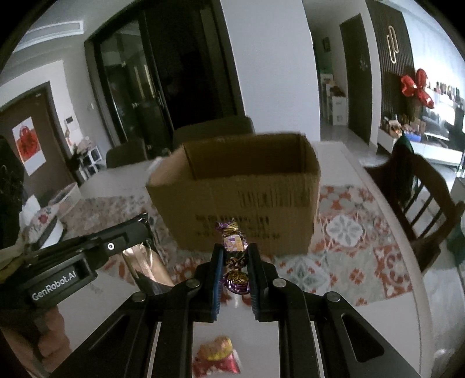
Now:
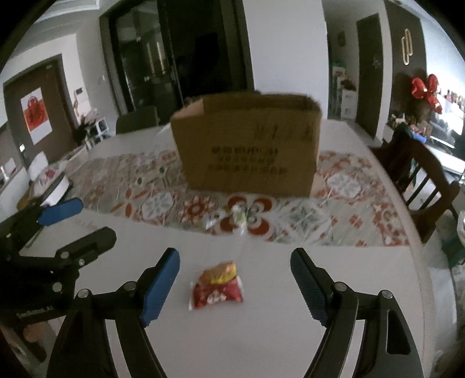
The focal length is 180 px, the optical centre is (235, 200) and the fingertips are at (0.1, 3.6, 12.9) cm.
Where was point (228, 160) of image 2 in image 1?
[215, 228]
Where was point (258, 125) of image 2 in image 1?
[243, 195]
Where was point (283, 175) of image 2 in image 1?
[277, 239]
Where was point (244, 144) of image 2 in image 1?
[230, 213]
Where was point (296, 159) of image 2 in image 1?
[290, 226]
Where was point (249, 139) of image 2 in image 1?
[235, 207]
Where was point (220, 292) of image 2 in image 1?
[217, 367]
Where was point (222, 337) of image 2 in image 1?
out of view
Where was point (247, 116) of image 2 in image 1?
[230, 184]
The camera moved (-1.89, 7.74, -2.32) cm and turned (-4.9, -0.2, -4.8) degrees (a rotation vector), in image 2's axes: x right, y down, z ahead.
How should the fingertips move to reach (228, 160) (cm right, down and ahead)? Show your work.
Same point in image 1: (215, 228)
Lens distortion: small
Without the rotation = (215, 228) rotated by (4.9, 0.2, 4.8) degrees = (214, 211)
Disparity in y = 211 - 160 = 51 px
Pixels from centre = 211 - 200 = 11 px
Depth = (focal length * move down - pixels from centre * move ahead) / disparity = (180 * 7.74 - 11 * (-2.32)) / 51 = (1393.2 - (-25.52)) / 51 = 1418.72 / 51 = 27.8 cm
Right of the camera = (x - centre x) * depth / focal length = (228 - 235) * 27.8 / 180 = -1.1 cm
Down from the camera = (y - centre y) * depth / focal length = (160 - 200) * 27.8 / 180 = -6.2 cm
Offset = (right, down, depth) - fingertips = (-1.1, -6.2, 27.8) - (0.1, 3.6, 12.9) = (-1.2, -9.8, 14.9) cm
Between the fingers? no
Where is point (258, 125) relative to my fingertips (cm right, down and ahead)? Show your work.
Same point in image 1: (243, 195)
Lens distortion: too large to triangulate
Depth: about 22.4 cm
Right of the camera: about 3.1 cm
Down from the camera: about -10.0 cm
Offset = (right, down, depth) - fingertips = (3.1, -10.0, 22.4) - (0.1, 3.6, 12.9) = (3.0, -13.6, 9.5) cm
Between the fingers? no
